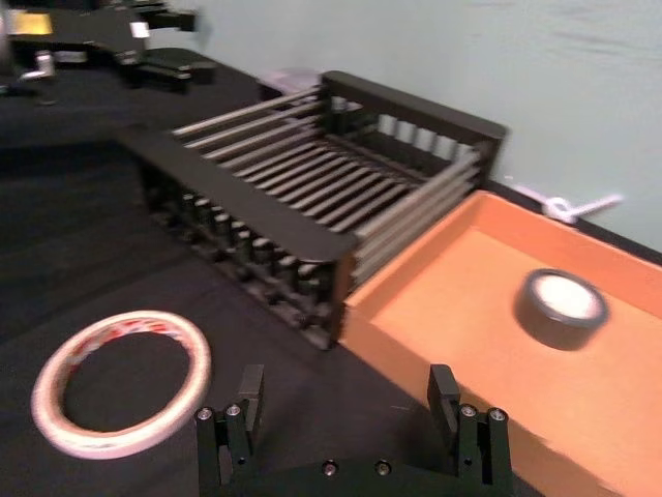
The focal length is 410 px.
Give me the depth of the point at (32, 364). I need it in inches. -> Approximately 9.7 inches.
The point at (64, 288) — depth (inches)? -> Around 11.7 inches.
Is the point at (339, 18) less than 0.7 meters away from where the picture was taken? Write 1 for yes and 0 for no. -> 1
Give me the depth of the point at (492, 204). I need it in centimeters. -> Maybe 37.9 centimeters.
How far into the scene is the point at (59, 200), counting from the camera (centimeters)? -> It's about 38.3 centimeters away.
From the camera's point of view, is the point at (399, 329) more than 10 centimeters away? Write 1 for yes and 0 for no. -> 1
